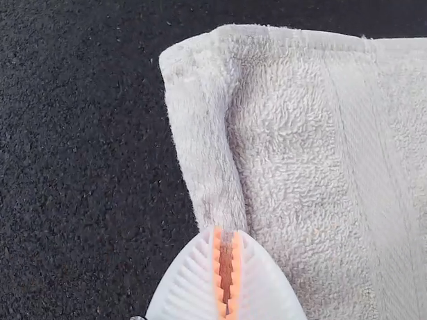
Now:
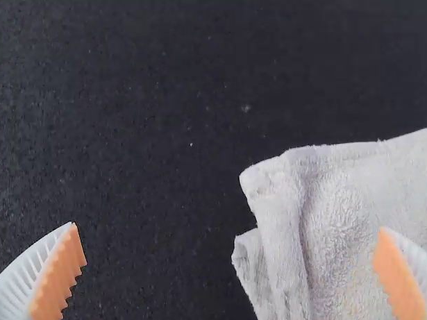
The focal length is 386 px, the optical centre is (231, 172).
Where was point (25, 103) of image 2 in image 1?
out of view
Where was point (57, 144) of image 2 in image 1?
out of view
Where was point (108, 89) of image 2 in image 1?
out of view
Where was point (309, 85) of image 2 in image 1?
out of view
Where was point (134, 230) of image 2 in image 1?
out of view
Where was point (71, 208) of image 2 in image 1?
out of view
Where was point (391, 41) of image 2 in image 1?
out of view
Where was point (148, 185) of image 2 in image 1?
out of view
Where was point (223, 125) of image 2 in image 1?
out of view
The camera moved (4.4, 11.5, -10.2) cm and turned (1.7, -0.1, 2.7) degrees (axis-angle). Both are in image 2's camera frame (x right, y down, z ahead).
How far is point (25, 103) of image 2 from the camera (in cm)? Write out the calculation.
Match in image 1: out of view, so can't triangulate
Depth ≈ 19.0 cm
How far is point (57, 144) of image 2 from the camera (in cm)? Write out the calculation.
Match in image 1: out of view, so can't triangulate
Depth ≈ 18.7 cm
